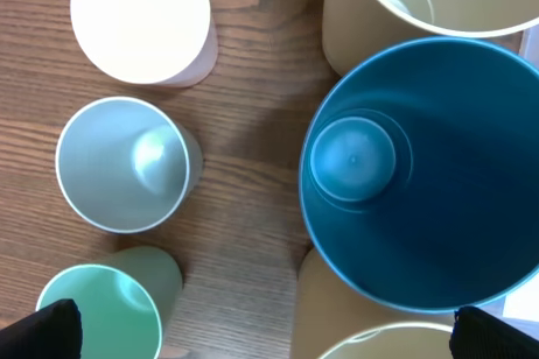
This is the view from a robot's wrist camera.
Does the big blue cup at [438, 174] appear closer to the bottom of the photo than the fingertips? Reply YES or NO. NO.
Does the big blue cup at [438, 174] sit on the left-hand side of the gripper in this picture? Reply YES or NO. NO
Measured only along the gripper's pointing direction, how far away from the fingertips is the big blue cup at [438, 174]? Still 5.1 inches.
